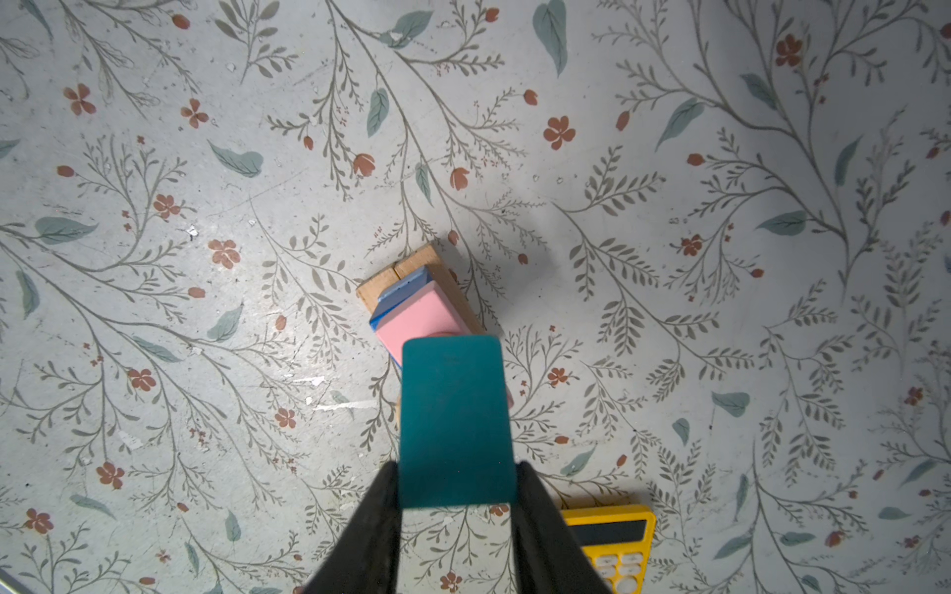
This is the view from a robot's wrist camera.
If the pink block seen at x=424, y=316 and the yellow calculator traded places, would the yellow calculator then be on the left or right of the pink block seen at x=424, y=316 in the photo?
Left
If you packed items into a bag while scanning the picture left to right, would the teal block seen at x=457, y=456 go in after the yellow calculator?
No
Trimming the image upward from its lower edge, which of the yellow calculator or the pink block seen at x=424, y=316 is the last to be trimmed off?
The pink block
